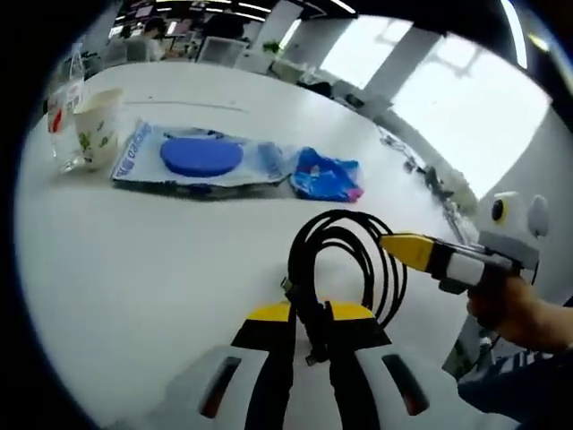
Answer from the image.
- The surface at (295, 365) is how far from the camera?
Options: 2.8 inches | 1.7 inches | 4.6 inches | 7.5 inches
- 4.6 inches
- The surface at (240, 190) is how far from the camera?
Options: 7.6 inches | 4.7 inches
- 7.6 inches
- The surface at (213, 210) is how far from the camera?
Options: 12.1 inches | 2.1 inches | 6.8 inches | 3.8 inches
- 6.8 inches
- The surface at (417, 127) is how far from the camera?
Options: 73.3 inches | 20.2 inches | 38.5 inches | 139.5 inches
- 73.3 inches
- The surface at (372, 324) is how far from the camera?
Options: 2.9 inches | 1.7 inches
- 2.9 inches
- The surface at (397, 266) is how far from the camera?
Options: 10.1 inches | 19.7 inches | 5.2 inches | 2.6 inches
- 10.1 inches
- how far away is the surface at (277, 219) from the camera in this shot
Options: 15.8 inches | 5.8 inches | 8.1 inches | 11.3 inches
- 8.1 inches
